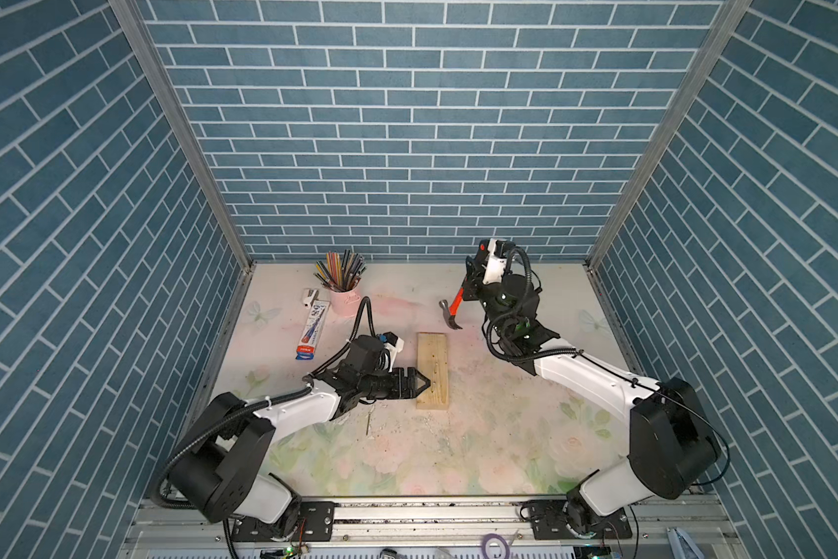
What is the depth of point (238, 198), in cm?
107.4
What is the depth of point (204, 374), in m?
1.021
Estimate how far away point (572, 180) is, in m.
1.040
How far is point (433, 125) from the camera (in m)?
0.914
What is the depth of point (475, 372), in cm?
97.7
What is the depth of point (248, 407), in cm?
48.7
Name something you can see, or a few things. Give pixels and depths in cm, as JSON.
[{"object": "bundle of coloured pencils", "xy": [337, 272], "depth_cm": 104.4}, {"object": "white blue pencil box", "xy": [307, 345], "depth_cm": 101.2}]
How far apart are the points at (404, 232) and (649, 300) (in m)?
0.724
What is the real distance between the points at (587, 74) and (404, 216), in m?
0.577
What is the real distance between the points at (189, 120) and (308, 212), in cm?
36.7
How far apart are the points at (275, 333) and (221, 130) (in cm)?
55.3
